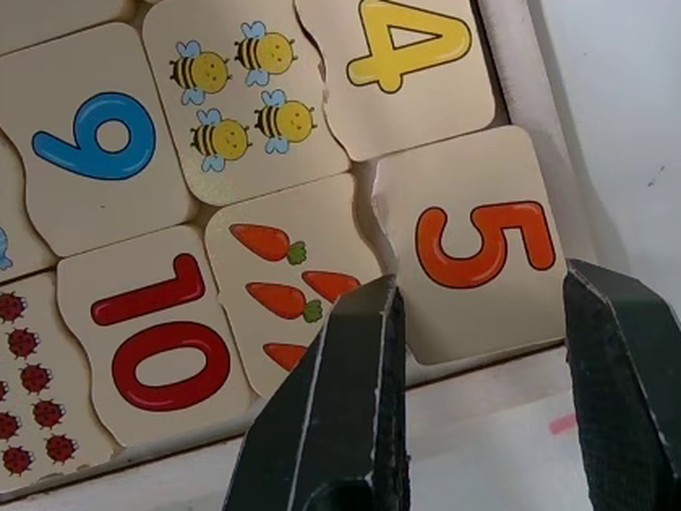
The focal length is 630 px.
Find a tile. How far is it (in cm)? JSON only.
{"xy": [474, 237], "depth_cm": 10.7}
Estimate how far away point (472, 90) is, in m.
0.106
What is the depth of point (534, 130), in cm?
10.9
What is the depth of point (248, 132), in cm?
10.7
